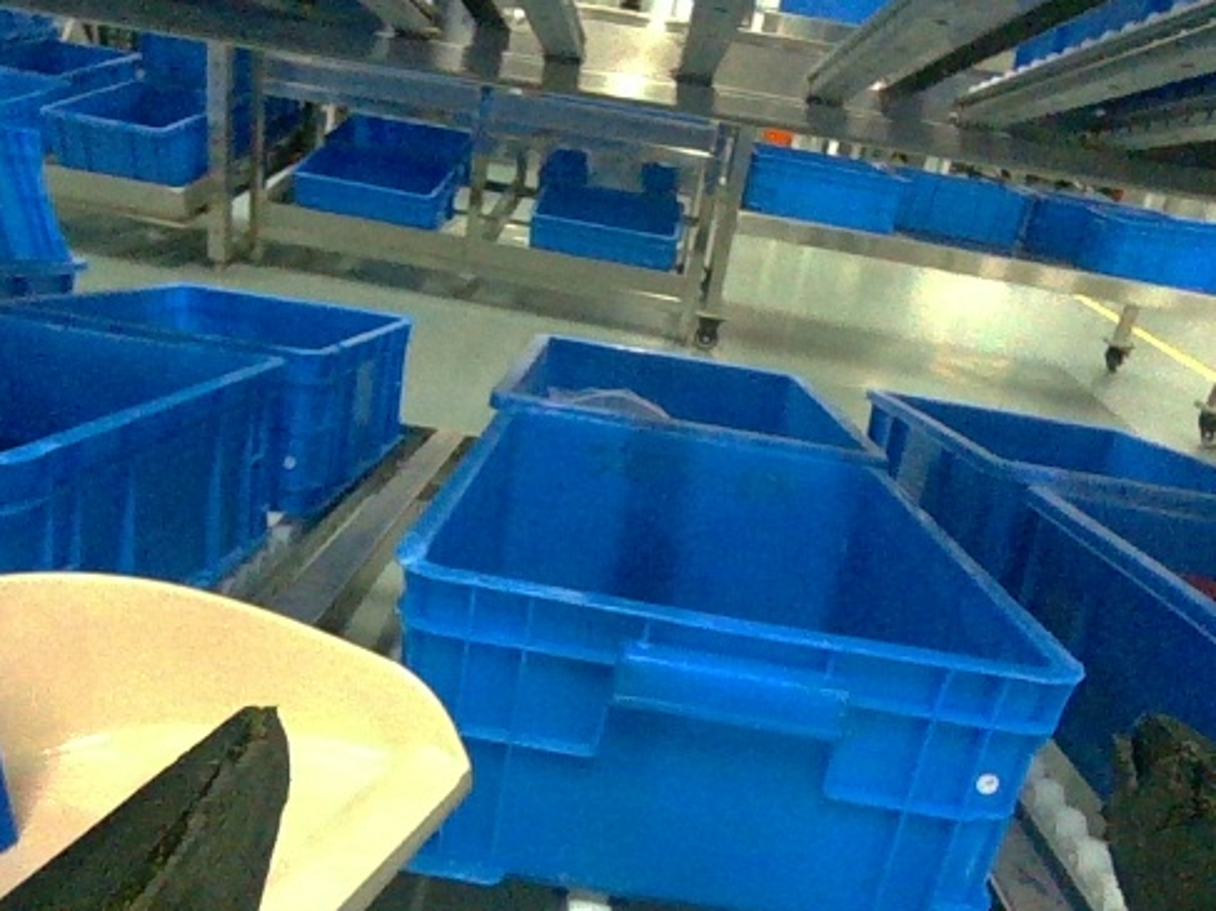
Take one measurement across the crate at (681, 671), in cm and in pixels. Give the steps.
Real size ≈ 29.0 cm
Edges: (402, 623), (1047, 734)
Size in pixels = √((1047 - 402)² + (734 - 623)²) = 654 px
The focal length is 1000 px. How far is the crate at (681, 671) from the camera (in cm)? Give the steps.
Distance from the camera = focal length · real size / size in pixels = 1000 · 29.0 / 654 = 44.3 cm
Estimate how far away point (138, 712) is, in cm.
33.8
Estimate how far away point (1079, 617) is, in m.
0.749
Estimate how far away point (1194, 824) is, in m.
0.084
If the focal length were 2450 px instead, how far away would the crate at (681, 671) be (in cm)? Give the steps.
Distance from the camera = focal length · real size / size in pixels = 2450 · 29.0 / 654 = 108.6 cm
